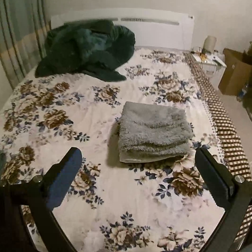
Measured across, the grey fuzzy pants near <154, 133> comes to 29.2 centimetres.
The white headboard near <155, 24> sits 150.3 centimetres from the camera.
